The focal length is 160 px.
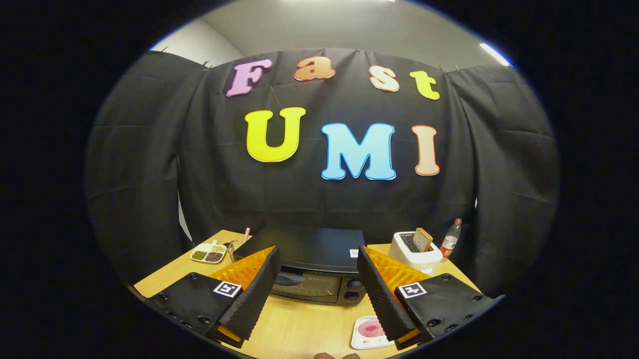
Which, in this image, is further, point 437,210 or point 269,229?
point 437,210

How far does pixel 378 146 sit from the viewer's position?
75.6cm

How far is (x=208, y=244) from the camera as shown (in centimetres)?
54.2

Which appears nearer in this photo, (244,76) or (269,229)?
(269,229)

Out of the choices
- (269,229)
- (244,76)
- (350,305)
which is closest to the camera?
(350,305)

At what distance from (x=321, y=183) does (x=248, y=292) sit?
72.1 centimetres

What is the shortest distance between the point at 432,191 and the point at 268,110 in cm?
102.3

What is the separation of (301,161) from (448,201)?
0.862 metres

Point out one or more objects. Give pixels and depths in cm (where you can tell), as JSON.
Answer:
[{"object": "small white plate", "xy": [369, 333]}, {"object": "white slot toaster", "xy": [414, 252]}, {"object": "black toaster oven", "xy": [312, 264], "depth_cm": 30.5}, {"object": "plastic bottle", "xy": [450, 241], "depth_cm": 44.7}, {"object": "wooden table", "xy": [305, 324]}]

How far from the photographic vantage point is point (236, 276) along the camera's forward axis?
8.0 cm

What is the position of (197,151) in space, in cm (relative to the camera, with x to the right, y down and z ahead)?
(-76.2, -23.8, 75.2)

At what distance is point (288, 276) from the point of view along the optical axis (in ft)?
0.891

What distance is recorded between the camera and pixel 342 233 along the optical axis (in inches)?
18.60

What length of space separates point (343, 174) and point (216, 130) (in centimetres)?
77.4

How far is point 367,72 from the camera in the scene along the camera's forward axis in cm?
71.4

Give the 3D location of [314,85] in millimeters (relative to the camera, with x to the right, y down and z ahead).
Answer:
(-51, -637, 735)

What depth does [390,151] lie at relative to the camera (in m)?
0.755

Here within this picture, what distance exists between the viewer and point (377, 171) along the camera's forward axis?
2.514ft
